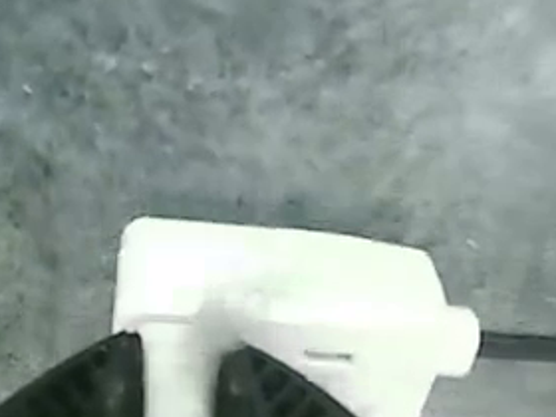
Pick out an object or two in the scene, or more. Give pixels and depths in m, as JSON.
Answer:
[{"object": "white socket", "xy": [282, 304], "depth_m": 0.133}]

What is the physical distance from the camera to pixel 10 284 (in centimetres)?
15.1

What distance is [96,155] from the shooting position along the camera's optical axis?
0.139 meters

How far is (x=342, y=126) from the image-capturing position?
0.137m

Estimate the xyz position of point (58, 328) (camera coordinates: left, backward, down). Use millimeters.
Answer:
(39, -156, 21)

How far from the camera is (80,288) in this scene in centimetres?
15.2

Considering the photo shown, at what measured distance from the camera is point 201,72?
0.133 meters

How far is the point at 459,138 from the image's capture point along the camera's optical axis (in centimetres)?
13.9

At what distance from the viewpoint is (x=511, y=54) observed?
0.433 feet

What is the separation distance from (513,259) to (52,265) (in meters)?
0.077

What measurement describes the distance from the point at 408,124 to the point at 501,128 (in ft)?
0.046

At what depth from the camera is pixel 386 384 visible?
5.43 inches

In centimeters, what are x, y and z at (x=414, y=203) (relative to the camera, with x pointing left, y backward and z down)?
(-2.2, -14.4, -0.1)
